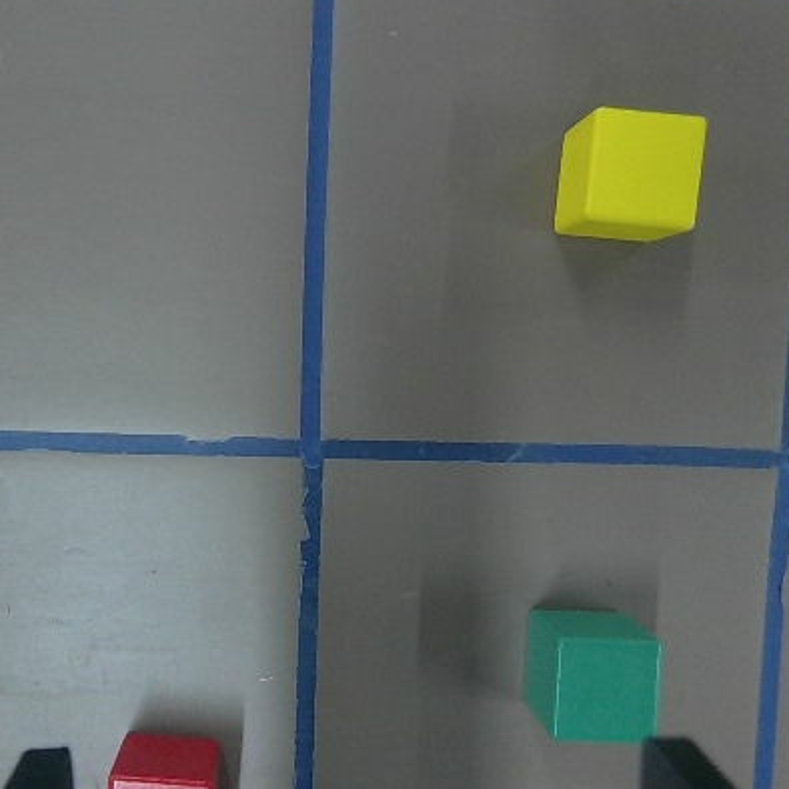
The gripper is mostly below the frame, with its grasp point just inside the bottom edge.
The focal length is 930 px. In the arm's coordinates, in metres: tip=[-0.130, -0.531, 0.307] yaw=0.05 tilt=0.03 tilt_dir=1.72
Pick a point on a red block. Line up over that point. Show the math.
Red block: pixel (163, 781)
Going straight down, the gripper lands at: (304, 497)
Error right in the image ~ -0.069 m
Error up in the image ~ -0.130 m
Image right, in the arm's axes = (cos(yaw), sin(yaw)) = (cos(0.05), sin(0.05)) = (0.999, 0.050)
Image up, in the arm's axes = (-sin(yaw), cos(yaw)) = (-0.050, 0.999)
Move = error right * image right + error up * image up = -0.069 * (0.999, 0.050) + (-0.130) * (-0.050, 0.999) = (-0.062, -0.133) m
Goal = tip + move = (-0.130, -0.531) + (-0.062, -0.133) = (-0.192, -0.664) m
Distance to move = sqrt((-0.062)**2 + (-0.133)**2) = 0.147 m
Lined up before moving (within 0.02 m)? 0.147 >= 0.02, so no
